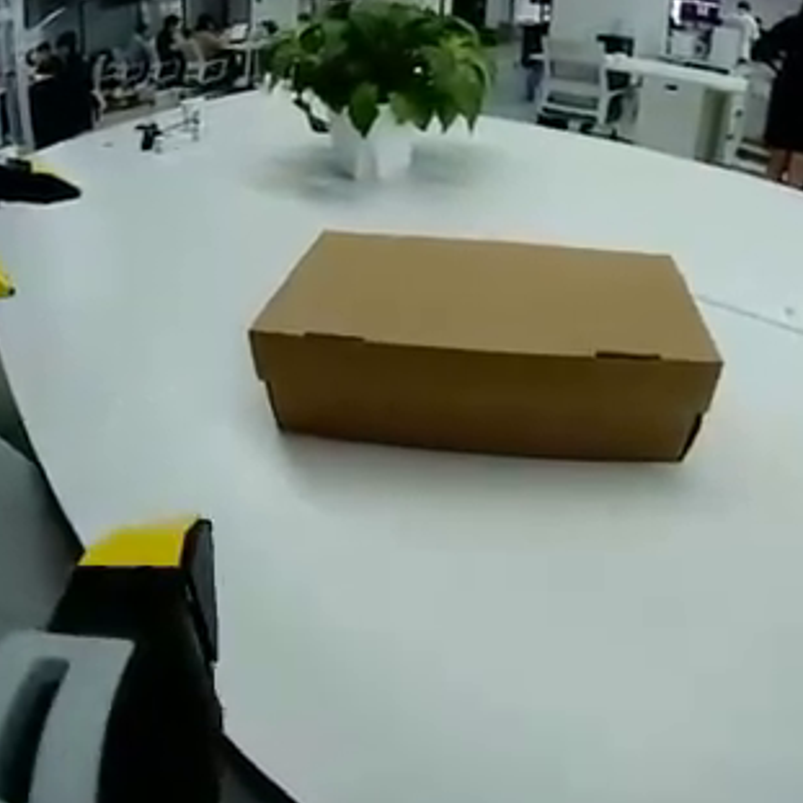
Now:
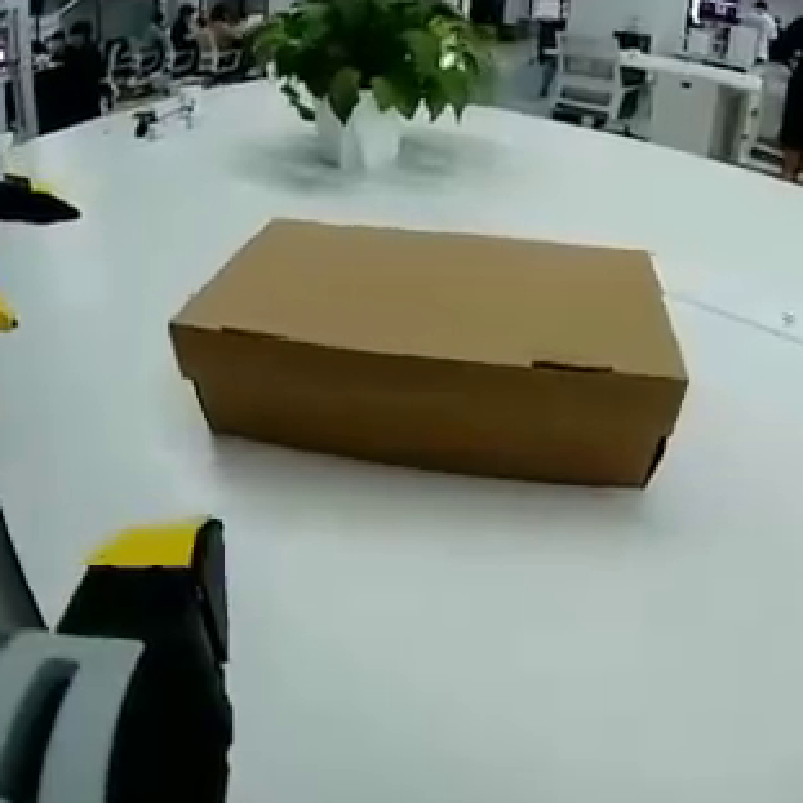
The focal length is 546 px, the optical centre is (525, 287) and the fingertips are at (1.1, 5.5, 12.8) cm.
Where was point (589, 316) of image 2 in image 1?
[629, 313]
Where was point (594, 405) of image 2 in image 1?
[636, 389]
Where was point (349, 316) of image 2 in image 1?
[421, 319]
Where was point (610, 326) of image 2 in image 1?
[648, 320]
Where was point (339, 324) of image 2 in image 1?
[413, 326]
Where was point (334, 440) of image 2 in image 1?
[399, 431]
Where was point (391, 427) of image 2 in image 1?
[455, 416]
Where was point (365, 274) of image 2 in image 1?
[426, 281]
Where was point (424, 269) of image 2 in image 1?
[479, 276]
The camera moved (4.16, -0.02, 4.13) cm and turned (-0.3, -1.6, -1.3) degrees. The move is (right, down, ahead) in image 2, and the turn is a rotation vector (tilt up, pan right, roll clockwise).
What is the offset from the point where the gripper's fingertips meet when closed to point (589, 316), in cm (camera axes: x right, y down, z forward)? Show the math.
Same point in image 1: (629, 313)
Lens distortion: small
With the camera's turn undone = (629, 313) rotated by (0.3, 1.6, 1.3) degrees = (644, 313)
Parallax in x = 644 - 589 = 55 px
Pixels from centre = 644 - 525 = 119 px
Depth = (focal length * move right - pixels from centre * move ahead) / parallax = (546 * 4.16 - 119 * 4.13) / 55 = (2271.36 - 491.47) / 55 = 1779.89 / 55 = 32.4 cm
Right of the camera = (x - centre x) * depth / focal length = (589 - 525) * 32.4 / 546 = 3.8 cm
Down from the camera = (y - centre y) * depth / focal length = (316 - 287) * 32.4 / 546 = 1.7 cm
From the fingertips = (right, down, depth) - fingertips = (3.8, 1.7, 32.4) - (1.1, 5.5, 12.8) = (2.7, -3.8, 19.6) cm
Would the fingertips close on that exact spot? no
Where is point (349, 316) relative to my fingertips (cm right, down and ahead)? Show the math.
Same point in image 1: (421, 319)
Lens distortion: small
With the camera's turn undone = (421, 319) rotated by (0.3, 1.6, 1.3) degrees = (436, 314)
Parallax in x = 436 - 349 = 87 px
Pixels from centre = 436 - 525 = -89 px
Depth = (focal length * move right - pixels from centre * move ahead) / parallax = (546 * 4.16 - (-89) * 4.13) / 87 = (2271.36 - (-367.57)) / 87 = 2638.93 / 87 = 30.3 cm
Right of the camera: about -10.2 cm
Down from the camera: about 1.6 cm
From the fingertips = (right, down, depth) - fingertips = (-10.2, 1.6, 30.3) - (1.1, 5.5, 12.8) = (-11.3, -3.9, 17.5) cm
Would the fingertips close on that exact spot? no
